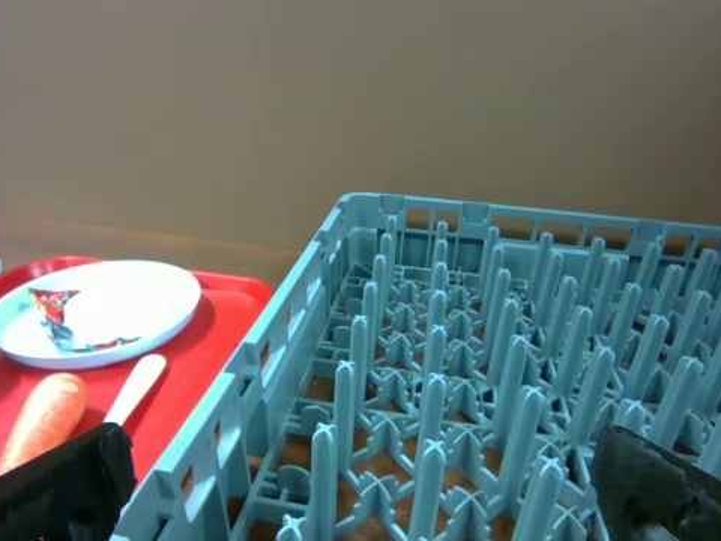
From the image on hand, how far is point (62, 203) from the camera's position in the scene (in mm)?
699

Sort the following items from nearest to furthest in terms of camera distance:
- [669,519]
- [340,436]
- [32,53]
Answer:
[669,519] < [340,436] < [32,53]

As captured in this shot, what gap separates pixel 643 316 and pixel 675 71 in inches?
9.80

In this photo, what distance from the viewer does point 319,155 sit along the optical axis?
595 mm

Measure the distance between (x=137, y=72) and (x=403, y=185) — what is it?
355 mm

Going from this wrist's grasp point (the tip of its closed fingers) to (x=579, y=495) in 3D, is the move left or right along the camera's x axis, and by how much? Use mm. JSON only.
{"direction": "right", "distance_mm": 133}

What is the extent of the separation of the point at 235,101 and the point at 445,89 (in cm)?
25.0

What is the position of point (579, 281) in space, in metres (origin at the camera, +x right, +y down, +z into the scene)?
(0.238, 0.012, 0.528)

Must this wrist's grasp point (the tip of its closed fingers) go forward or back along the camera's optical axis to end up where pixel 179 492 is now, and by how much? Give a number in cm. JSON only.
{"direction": "forward", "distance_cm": 11.2}

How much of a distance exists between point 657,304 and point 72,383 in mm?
496

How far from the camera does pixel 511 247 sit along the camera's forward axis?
0.545 metres

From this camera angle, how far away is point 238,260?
61.4cm

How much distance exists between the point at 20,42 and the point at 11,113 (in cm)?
9.7

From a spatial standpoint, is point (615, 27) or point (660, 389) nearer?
point (660, 389)

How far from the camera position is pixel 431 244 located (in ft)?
1.862

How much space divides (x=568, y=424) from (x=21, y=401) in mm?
405

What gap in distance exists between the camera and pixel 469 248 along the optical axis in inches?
22.18

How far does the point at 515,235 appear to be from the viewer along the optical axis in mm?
556

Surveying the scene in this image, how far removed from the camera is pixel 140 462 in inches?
12.55

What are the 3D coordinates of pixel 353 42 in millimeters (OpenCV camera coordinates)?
(-7, -250, 534)

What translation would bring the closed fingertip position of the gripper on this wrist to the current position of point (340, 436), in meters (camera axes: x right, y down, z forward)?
(-0.012, 0.066, 0.200)

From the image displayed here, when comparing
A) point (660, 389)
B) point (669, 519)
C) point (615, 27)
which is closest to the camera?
point (669, 519)

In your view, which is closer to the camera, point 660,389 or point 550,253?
point 660,389

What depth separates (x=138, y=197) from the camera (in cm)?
66.9

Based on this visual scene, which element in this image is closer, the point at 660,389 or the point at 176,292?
the point at 660,389

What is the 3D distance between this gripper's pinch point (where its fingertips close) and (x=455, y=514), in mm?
208

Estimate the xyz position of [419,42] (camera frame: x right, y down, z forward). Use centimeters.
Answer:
(6.4, -24.5, 52.1)
